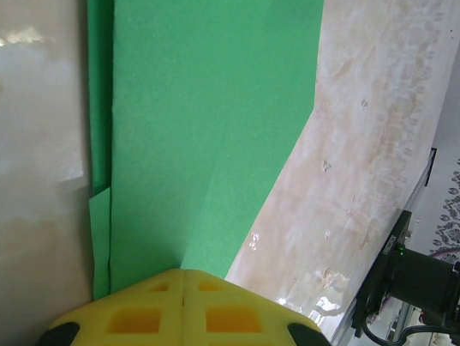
**distance camera the green sheet near (217, 32)
I need it in cm.**
About 7.6 centimetres from the camera.

**what sideways move puts the gripper in line with the green paper near (98, 203) in cm?**
Roughly 1.6 centimetres to the left for the green paper near (98, 203).

**Could you tell me how far to the left or right the green sheet near (217, 32) is from the fingers in cm?**
It's 0.7 centimetres to the right.

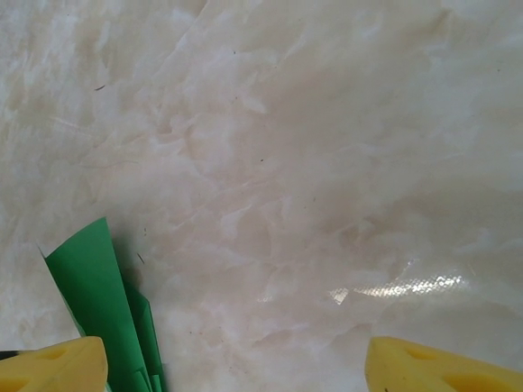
**distance camera the green sheet near (106, 306)
I need it in cm.**
About 21.7 centimetres from the camera.

**what sideways move puts the gripper in line with the green sheet near (106, 306) in cm?**
Roughly 7.9 centimetres to the left for the green sheet near (106, 306).

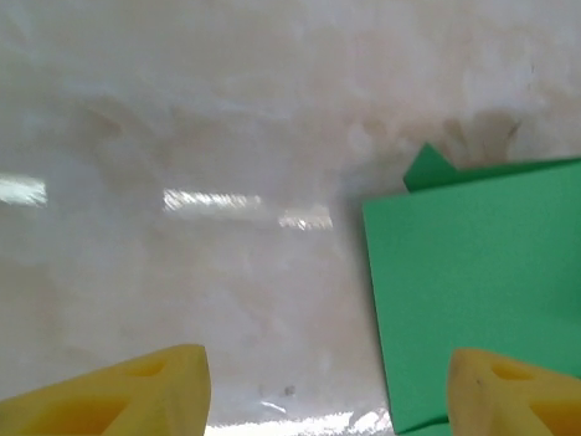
**distance camera the green paper sheet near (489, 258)
I need it in cm.**
About 19.1 centimetres from the camera.

**what sideways move puts the gripper in line with the green paper sheet in cm?**
Roughly 6.3 centimetres to the right for the green paper sheet.

